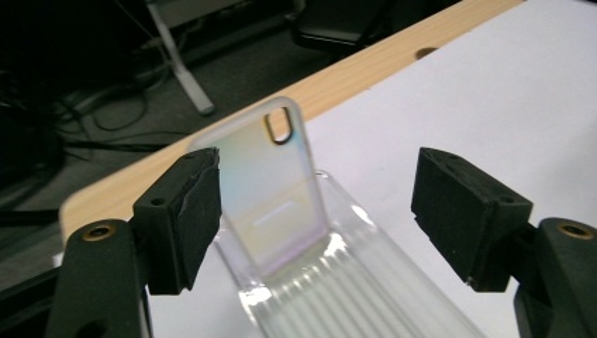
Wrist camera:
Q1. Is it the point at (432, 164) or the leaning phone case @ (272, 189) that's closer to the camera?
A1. The point at (432, 164) sits closer.

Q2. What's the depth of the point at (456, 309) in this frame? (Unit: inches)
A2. It's 9 in away.

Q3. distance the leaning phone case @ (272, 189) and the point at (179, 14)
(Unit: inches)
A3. It comes to 58 in.

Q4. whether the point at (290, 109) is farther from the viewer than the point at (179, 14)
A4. no

